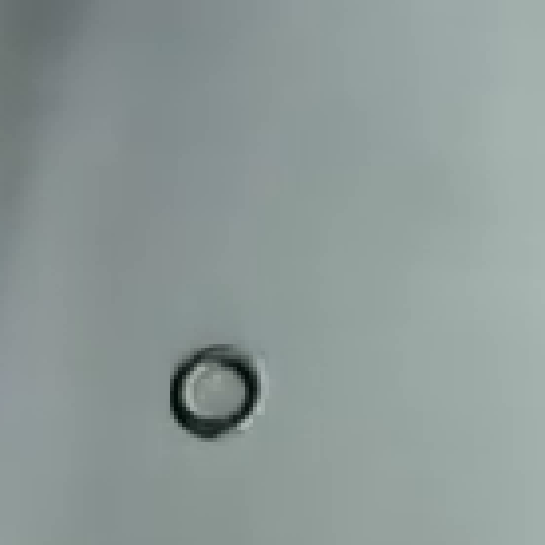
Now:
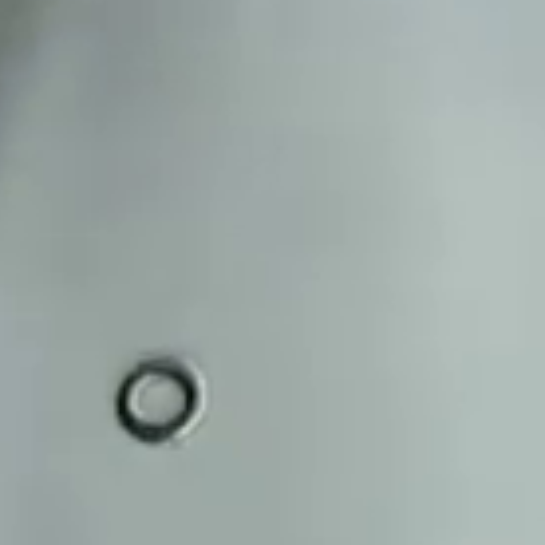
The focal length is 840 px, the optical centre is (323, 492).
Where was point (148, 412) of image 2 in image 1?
[203, 405]
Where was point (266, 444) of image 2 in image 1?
[331, 443]
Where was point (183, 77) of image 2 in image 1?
[242, 50]
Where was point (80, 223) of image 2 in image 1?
[130, 202]
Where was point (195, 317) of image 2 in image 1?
[254, 305]
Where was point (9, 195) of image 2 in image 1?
[54, 173]
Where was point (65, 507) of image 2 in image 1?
[109, 509]
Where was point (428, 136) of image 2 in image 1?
[505, 115]
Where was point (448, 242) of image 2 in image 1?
[529, 228]
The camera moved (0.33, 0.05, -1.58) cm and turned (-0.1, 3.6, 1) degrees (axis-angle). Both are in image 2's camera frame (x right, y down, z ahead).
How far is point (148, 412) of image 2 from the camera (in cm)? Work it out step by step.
In image 1: (203, 405)
Lens distortion: small
With the camera's turn undone = (203, 405) rotated by (0.1, -3.6, -1) degrees = (147, 405)
Parallax in y = 405 - 412 = -7 px, too small to triangulate
Depth ≈ 17.6 cm
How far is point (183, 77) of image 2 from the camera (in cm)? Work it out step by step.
In image 1: (242, 50)
Lens distortion: too large to triangulate
Depth ≈ 20.0 cm
